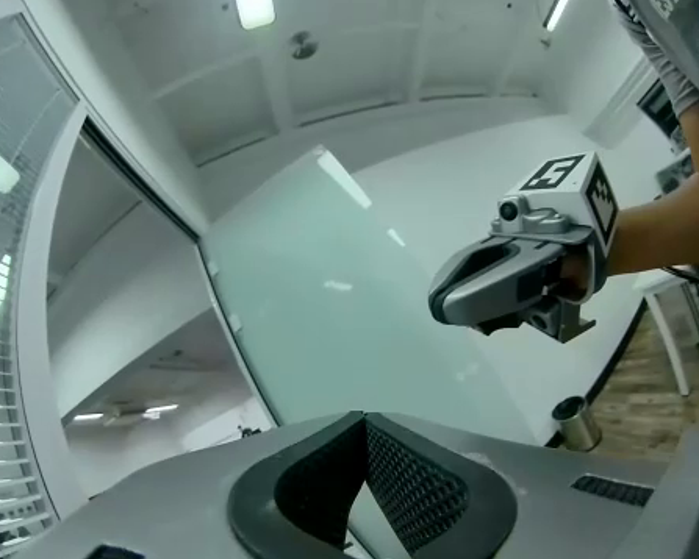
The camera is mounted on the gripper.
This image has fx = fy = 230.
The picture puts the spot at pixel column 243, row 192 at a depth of 2.23 m.
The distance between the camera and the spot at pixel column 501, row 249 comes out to 0.19 m.
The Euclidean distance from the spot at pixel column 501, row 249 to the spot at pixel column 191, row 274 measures 2.29 m.
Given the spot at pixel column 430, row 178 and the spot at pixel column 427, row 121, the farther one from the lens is the spot at pixel column 427, row 121.
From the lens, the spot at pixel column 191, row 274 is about 1.88 m away.
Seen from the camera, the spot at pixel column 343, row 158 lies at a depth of 2.40 m.
